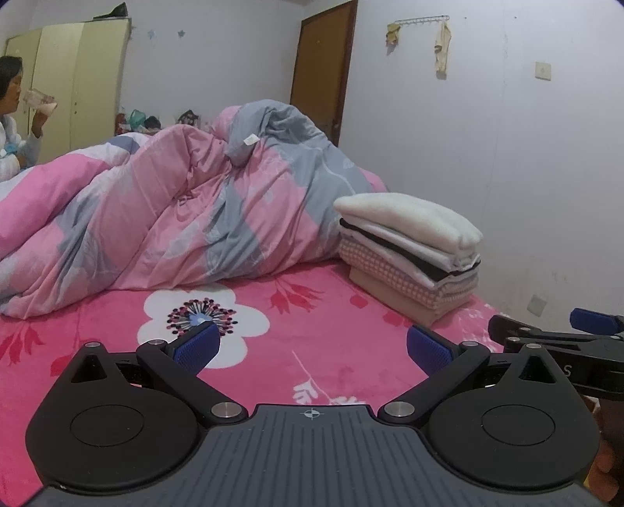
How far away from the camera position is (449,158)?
1.391 metres

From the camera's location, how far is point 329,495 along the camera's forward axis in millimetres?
38

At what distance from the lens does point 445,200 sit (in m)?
1.456

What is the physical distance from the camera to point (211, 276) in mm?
586

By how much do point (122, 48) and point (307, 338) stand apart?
7.348 ft

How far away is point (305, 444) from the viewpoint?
5.1 cm

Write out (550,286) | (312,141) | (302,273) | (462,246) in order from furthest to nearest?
(550,286) > (312,141) > (302,273) > (462,246)

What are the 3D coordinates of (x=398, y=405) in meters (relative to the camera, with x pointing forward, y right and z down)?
(0.063, 0.021, 0.036)

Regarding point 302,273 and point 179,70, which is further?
point 179,70

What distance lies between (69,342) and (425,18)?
214.3 centimetres

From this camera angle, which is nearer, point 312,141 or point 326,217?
point 326,217

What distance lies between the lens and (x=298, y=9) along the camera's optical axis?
217.5cm

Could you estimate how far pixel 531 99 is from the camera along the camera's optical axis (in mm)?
919

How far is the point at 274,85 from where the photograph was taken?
2477 mm

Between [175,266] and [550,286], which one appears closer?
[175,266]

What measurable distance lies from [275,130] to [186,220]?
1.154 ft

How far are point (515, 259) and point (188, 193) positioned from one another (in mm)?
1374

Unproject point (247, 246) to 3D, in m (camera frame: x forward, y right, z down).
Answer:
(0.607, -0.137, -0.023)

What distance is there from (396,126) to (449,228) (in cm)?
140.7

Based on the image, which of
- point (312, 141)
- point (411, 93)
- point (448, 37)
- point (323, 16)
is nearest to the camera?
point (312, 141)

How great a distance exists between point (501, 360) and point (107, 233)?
0.618 m

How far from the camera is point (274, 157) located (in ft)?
2.343

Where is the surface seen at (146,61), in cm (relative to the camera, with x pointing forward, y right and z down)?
(173.3, -139.3, -163.7)
